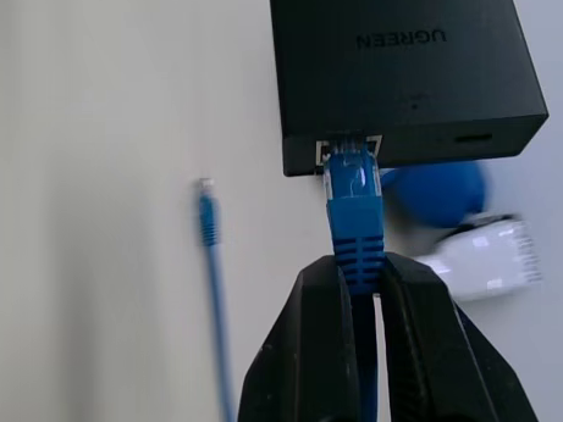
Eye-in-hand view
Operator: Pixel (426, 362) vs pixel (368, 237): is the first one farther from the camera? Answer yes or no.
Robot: no
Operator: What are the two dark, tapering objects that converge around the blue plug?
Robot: They are the fingers of the gripper.
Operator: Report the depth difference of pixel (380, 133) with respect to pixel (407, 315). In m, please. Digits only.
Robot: 0.028
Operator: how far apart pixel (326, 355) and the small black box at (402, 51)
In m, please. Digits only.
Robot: 0.068
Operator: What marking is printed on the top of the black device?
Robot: The word "UGREEN"
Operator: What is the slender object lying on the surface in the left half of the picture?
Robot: A blue network cable
